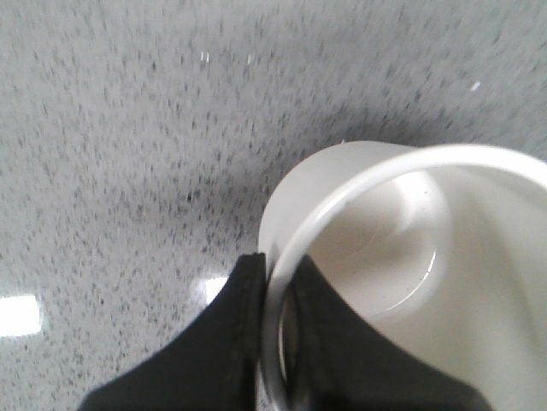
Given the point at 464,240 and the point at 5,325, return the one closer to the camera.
That would be the point at 464,240.
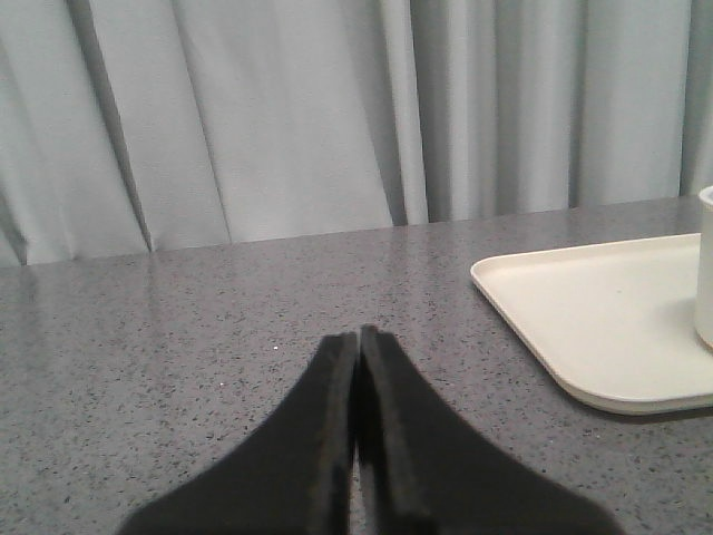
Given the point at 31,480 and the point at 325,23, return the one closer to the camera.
That would be the point at 31,480.
